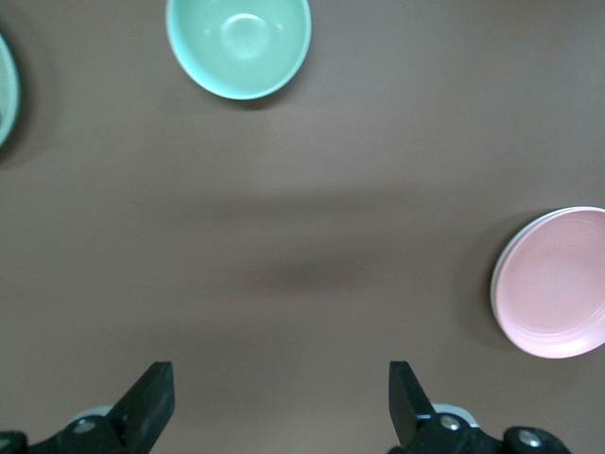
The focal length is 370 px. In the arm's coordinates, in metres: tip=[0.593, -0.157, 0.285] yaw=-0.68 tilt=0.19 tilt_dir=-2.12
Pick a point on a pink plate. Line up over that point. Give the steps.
Pink plate: at (549, 273)
Where the gripper would land: (290, 217)
Offset right in the picture ≈ 0.331 m
Offset up in the picture ≈ -0.082 m
Picture right, in the arm's axes = (cos(yaw), sin(yaw)) = (cos(-0.68), sin(-0.68)) = (0.778, -0.629)
Picture up, in the arm's axes = (-sin(yaw), cos(yaw)) = (0.629, 0.778)
Move = offset right * picture right + offset up * picture up = 0.331 * (0.778, -0.629) + (-0.082) * (0.629, 0.778) = (0.206, -0.272) m
Target = tip + move = (0.593, -0.157) + (0.206, -0.272) = (0.799, -0.429) m
Distance to move = sqrt(0.206^2 + (-0.272)^2) = 0.341 m
Lined up to begin with (within 0.02 m)? 0.341 >= 0.02, so no
